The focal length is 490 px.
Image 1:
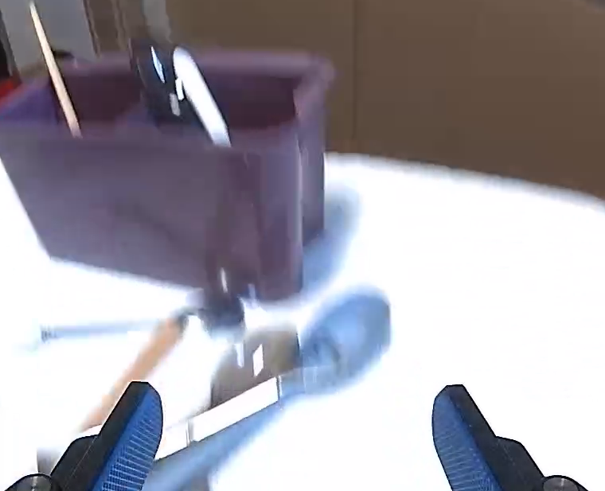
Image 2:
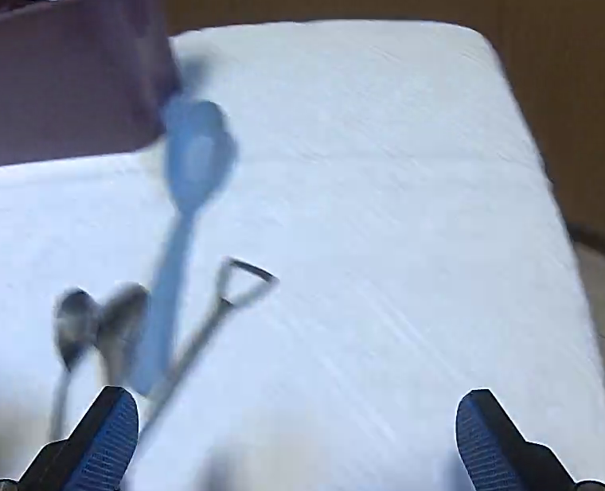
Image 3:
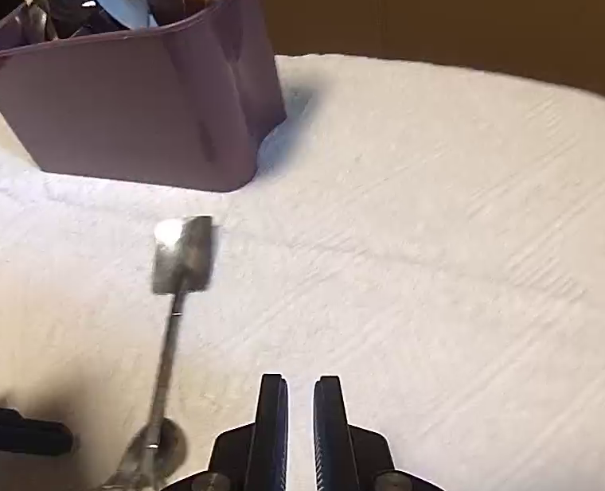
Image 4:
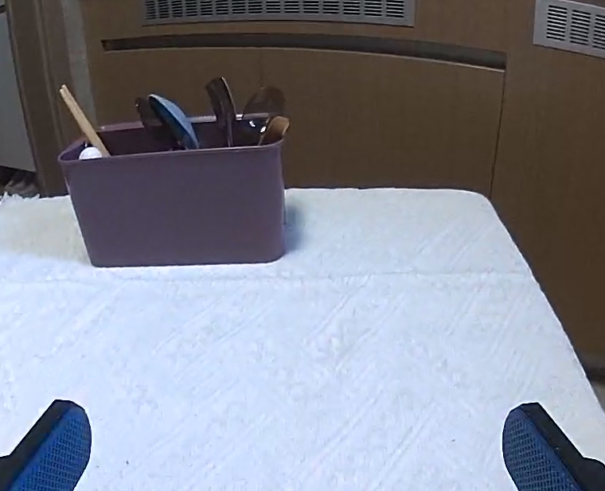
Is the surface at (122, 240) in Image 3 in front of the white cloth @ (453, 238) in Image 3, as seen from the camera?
no

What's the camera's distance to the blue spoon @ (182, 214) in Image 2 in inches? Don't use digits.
nine inches

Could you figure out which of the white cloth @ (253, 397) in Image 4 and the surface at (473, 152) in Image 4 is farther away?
the surface at (473, 152) in Image 4

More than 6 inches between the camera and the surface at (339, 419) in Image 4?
yes

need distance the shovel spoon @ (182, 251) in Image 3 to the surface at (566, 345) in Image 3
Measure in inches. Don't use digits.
eight inches

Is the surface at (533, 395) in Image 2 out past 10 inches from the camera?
no

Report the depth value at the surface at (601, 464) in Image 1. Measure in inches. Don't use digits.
seven inches

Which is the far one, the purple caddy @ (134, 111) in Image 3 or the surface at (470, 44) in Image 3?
the surface at (470, 44) in Image 3

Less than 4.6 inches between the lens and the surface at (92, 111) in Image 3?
no

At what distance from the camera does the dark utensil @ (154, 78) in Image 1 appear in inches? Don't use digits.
ten inches

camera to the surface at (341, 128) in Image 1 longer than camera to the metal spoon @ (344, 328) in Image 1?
yes

